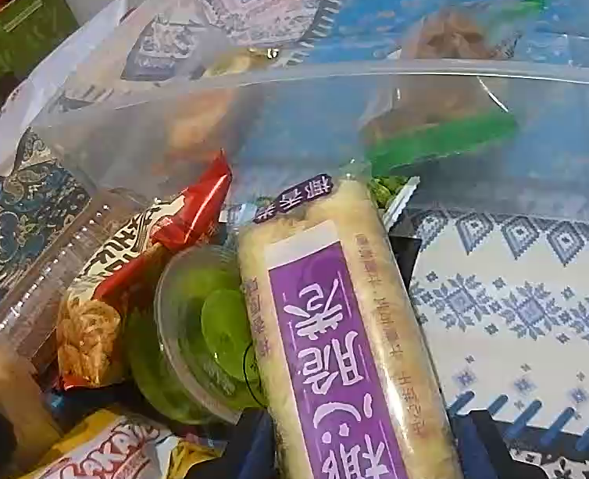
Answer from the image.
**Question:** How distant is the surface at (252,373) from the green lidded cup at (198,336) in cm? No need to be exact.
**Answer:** 2 centimeters

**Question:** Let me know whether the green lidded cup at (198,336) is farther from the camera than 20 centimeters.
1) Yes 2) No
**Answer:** 2

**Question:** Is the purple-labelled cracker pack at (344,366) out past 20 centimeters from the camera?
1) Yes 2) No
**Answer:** 2

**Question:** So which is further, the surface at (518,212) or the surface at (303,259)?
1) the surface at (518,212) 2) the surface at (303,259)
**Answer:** 1

